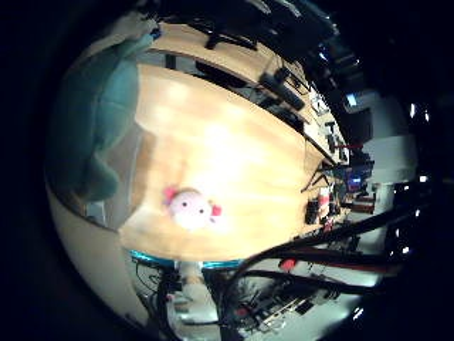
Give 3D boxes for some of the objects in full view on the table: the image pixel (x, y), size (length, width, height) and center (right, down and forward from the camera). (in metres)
- pink plush toy: [189, 208]; [0.164, 0.110, 0.095]; [-0.106, 0.109, 0.319] m

